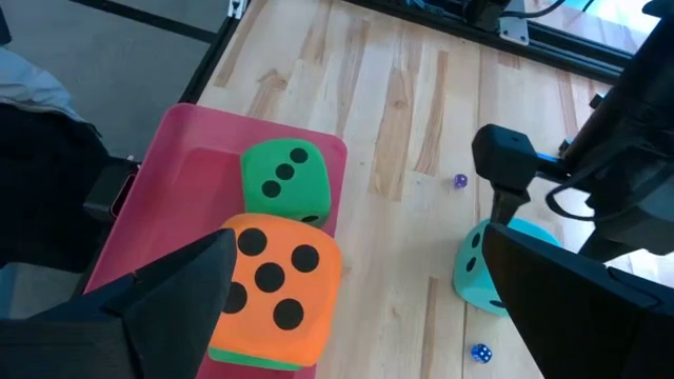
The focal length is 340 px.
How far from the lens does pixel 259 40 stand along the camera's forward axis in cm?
48.7

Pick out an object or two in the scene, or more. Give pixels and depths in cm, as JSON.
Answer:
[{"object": "orange-red die", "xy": [276, 286], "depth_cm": 19.4}, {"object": "pink mat", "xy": [180, 180], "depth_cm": 37.7}, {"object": "bright green die", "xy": [284, 181], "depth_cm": 31.0}]

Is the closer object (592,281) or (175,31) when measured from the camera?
(592,281)

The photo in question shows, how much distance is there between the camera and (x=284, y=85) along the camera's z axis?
459 mm

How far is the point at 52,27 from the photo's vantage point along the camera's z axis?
138.2cm

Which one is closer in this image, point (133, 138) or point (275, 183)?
point (275, 183)

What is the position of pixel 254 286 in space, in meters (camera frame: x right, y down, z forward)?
(-0.045, 0.055, 0.192)

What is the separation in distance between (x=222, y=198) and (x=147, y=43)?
1395mm

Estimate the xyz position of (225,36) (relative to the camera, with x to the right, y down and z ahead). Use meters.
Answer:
(-0.152, -0.211, 0.477)

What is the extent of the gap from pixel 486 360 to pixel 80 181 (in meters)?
0.570

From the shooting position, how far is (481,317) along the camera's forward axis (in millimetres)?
373

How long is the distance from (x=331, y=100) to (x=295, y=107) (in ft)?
0.166

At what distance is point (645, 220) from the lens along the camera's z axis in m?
0.203

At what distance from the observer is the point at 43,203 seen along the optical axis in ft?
1.591

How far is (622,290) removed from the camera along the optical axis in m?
0.065

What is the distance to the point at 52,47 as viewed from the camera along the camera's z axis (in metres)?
1.340

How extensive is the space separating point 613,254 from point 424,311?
17.7 cm

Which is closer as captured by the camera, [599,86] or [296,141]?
[296,141]
